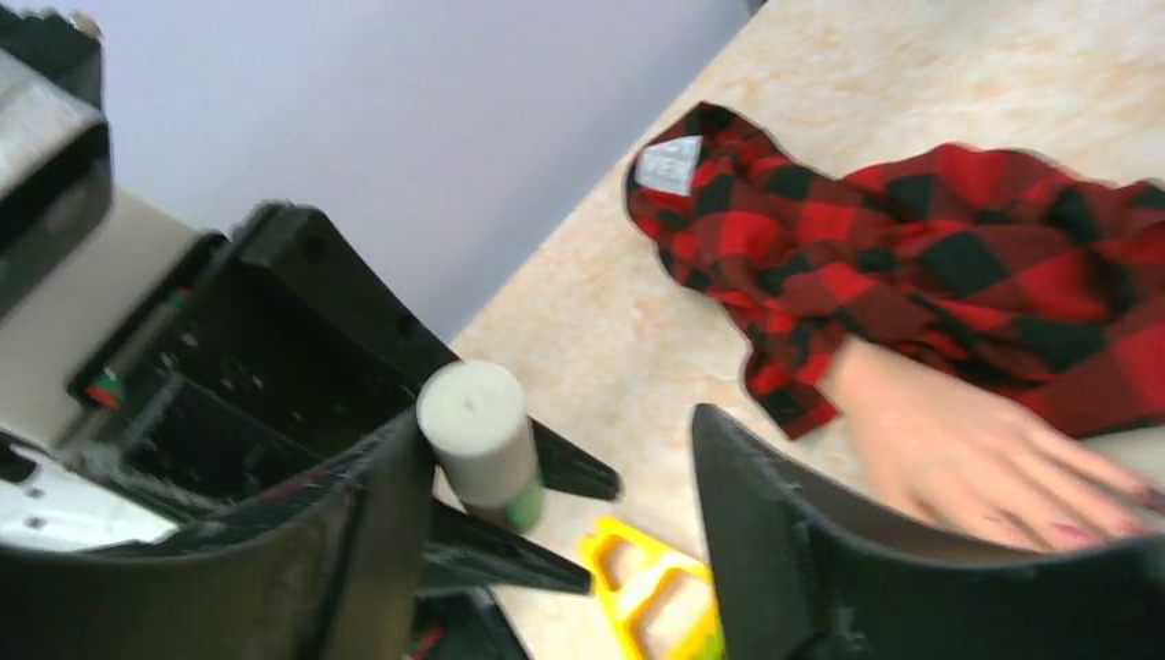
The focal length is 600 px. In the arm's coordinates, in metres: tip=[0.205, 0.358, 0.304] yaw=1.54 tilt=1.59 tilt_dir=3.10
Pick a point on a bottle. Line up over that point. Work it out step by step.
Bottle: at (471, 402)
Spot straight below the gripper: below the image
Gap right in the image ≈ -0.008 m
Gap up in the image ≈ -0.009 m, after correcting for the viewing angle (in raw pixels, the point is above the landing spot)
Image right, in the arm's axes = (cos(yaw), sin(yaw)) = (cos(1.54), sin(1.54)) = (0.031, 1.000)
Image up, in the arm's axes = (-sin(yaw), cos(yaw)) = (-1.000, 0.031)
Move = gap right × image right + gap up × image up = -0.008 × (0.031, 1.000) + (-0.009) × (-1.000, 0.031) = (0.009, -0.008) m
Target = tip + move = (0.205, 0.358) + (0.009, -0.008) = (0.214, 0.350) m
Length of the move = √(0.009² + (-0.008)²) = 0.012 m
Lined up before the move (within 0.02 m)? 0.012 < 0.02, so yes
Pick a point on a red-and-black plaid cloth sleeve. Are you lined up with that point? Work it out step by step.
Red-and-black plaid cloth sleeve: at (981, 260)
Spot straight below the gripper: below the image
Gap right in the image ≈ 0.152 m
Gap up in the image ≈ 0.172 m
Image right, in the arm's axes = (cos(yaw), sin(yaw)) = (cos(1.54), sin(1.54)) = (0.031, 1.000)
Image up, in the arm's axes = (-sin(yaw), cos(yaw)) = (-1.000, 0.031)
Move = gap right × image right + gap up × image up = 0.152 × (0.031, 1.000) + 0.172 × (-1.000, 0.031) = (-0.167, 0.157) m
Target = tip + move = (0.205, 0.358) + (-0.167, 0.157) = (0.038, 0.515) m
Length of the move = √((-0.167)² + 0.157²) = 0.229 m
Lined up (within 0.02 m)? 0.229 ≥ 0.02, so no
